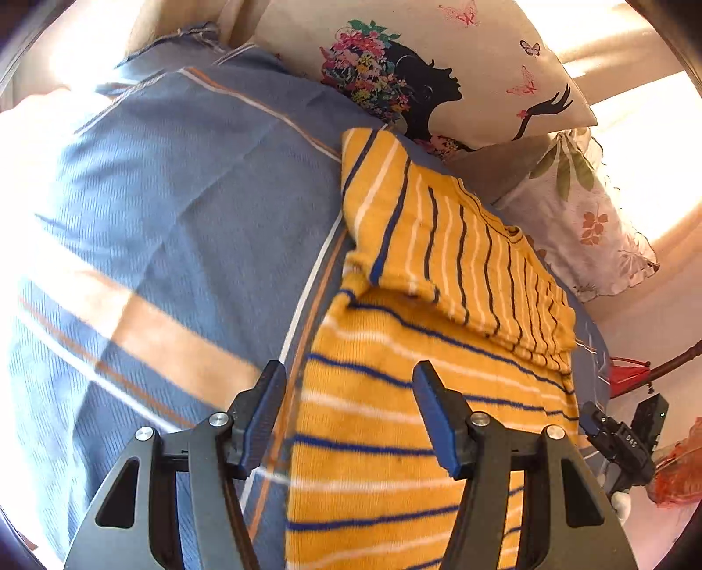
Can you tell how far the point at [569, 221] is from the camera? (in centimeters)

34.5

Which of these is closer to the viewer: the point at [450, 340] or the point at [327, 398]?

point at [327, 398]

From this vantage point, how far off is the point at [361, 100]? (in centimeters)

26.7

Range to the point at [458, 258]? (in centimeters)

22.1

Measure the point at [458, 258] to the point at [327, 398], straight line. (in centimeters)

16.7

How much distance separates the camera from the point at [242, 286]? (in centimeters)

13.4

